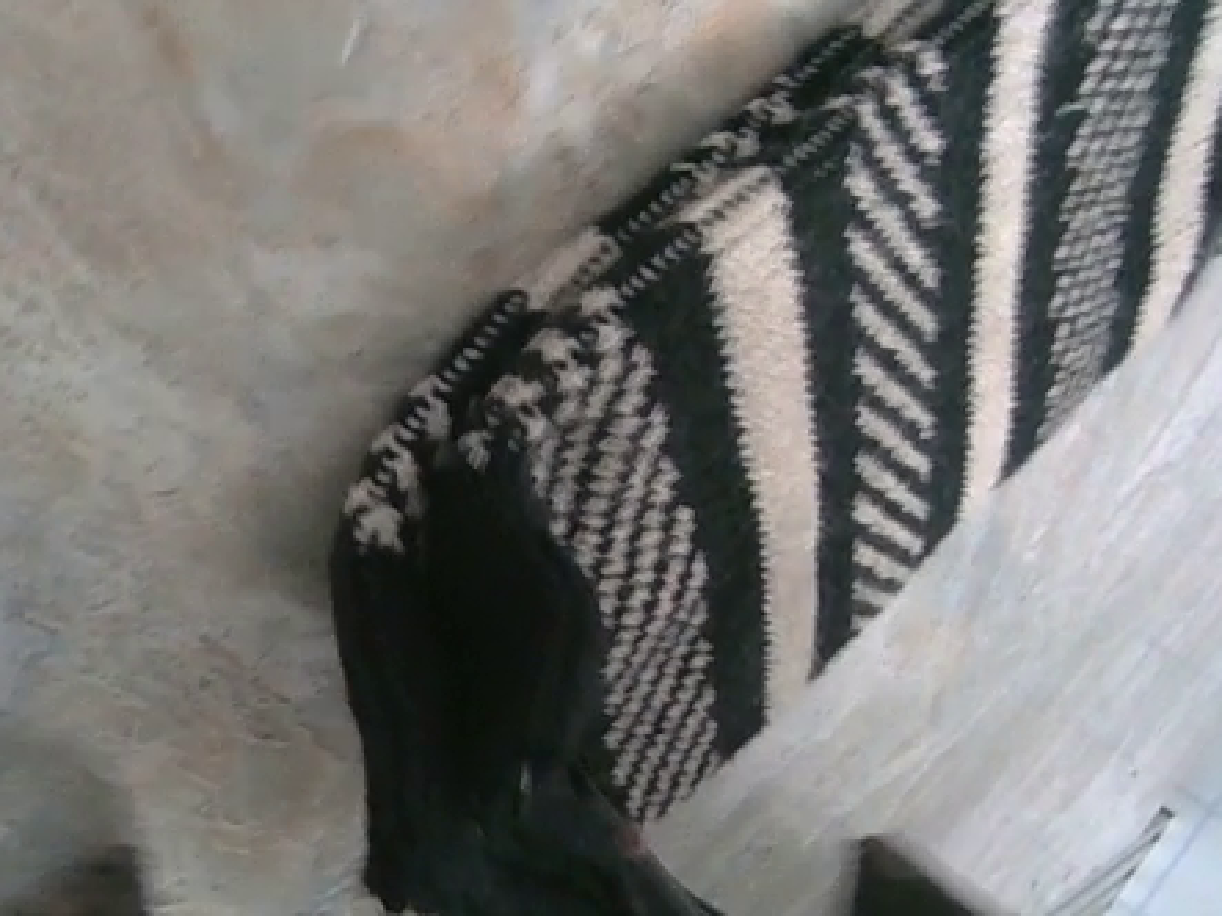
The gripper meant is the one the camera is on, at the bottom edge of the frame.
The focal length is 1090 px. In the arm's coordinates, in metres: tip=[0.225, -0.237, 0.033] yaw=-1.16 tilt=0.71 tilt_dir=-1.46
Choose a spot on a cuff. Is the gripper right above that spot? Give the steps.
Cuff: pixel (500, 878)
Going straight down, the gripper lands at: (428, 829)
Error right in the picture ≈ 0.006 m
Error up in the picture ≈ -0.009 m
Picture right, in the arm's axes = (cos(yaw), sin(yaw)) = (cos(-1.16), sin(-1.16)) = (0.399, -0.917)
Picture up, in the arm's axes = (-sin(yaw), cos(yaw)) = (0.917, 0.399)
Move = error right × picture right + error up × picture up = 0.006 × (0.399, -0.917) + (-0.009) × (0.917, 0.399) = (-0.006, -0.009) m
Goal = tip + move = (0.225, -0.237) + (-0.006, -0.009) = (0.219, -0.246) m
Distance to move = √((-0.006)² + (-0.009)²) = 0.011 m
Lined up (within 0.02 m)? 0.011 < 0.02, so yes
